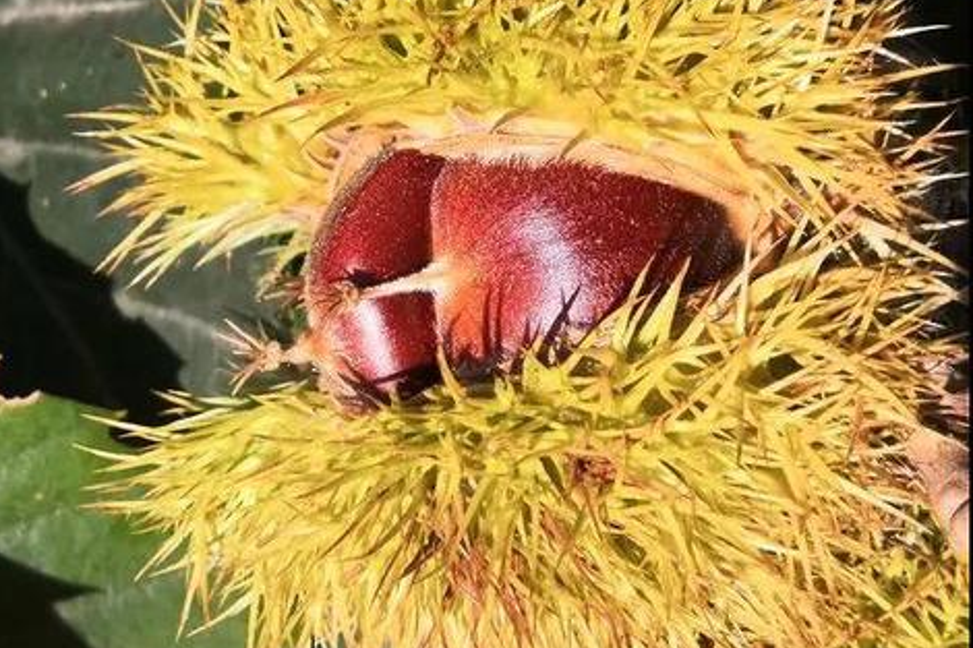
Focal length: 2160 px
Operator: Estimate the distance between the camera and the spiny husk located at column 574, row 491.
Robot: The spiny husk located at column 574, row 491 sits about 19.8 centimetres away.
